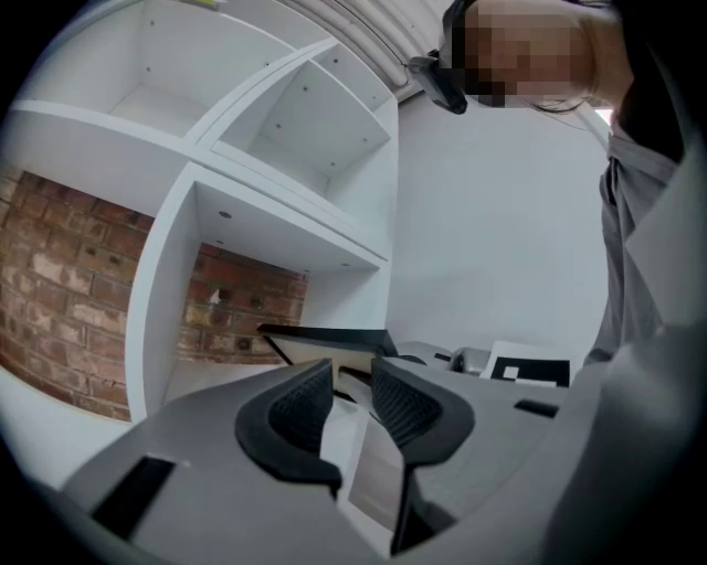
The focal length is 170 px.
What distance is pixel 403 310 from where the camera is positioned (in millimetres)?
589

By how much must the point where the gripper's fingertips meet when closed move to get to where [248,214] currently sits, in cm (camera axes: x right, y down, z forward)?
(-11.7, -12.2, 3.9)

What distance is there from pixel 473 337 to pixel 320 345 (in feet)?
1.533

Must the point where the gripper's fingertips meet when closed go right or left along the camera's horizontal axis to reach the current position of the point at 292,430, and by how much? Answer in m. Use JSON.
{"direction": "left", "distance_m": 0.041}

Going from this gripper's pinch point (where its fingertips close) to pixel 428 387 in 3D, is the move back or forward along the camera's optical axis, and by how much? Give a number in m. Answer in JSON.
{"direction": "back", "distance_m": 0.046}

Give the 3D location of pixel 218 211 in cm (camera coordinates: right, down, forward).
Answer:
(-14.6, -7.6, 14.4)

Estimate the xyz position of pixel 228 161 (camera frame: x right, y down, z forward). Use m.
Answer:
(-0.114, -0.110, 0.111)

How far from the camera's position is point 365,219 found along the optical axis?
325 mm

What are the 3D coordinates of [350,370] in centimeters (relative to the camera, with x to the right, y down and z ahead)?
(-0.2, 9.2, 15.9)

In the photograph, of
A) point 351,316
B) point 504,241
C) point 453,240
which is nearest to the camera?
point 351,316

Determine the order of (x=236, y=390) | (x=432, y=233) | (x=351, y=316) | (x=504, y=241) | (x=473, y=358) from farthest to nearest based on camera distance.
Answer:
(x=432, y=233) > (x=504, y=241) > (x=351, y=316) > (x=473, y=358) > (x=236, y=390)

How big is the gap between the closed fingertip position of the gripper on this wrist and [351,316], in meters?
0.176

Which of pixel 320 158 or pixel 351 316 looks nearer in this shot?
pixel 351 316

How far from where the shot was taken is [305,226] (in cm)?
17.2

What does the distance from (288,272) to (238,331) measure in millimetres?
217

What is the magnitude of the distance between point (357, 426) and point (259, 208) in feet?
1.090

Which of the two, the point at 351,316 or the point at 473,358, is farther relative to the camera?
the point at 351,316

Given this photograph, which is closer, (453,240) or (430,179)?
(453,240)

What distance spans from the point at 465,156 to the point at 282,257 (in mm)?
820

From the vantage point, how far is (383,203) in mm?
298

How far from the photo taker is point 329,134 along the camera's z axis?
337 mm

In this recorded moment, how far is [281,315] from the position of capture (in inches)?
17.90

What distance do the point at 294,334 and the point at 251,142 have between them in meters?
0.480

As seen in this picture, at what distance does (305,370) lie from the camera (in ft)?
0.308

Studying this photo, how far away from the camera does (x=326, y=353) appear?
166 millimetres

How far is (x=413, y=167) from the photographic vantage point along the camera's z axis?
2.356ft

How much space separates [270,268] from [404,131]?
1151mm
